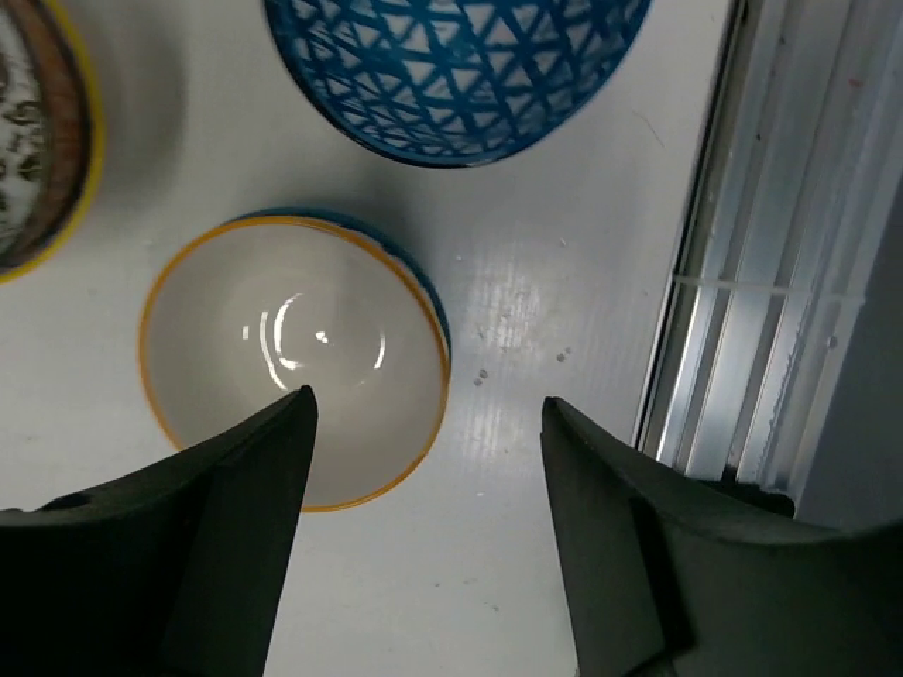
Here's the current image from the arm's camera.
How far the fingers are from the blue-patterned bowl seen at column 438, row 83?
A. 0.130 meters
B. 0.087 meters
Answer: A. 0.130 meters
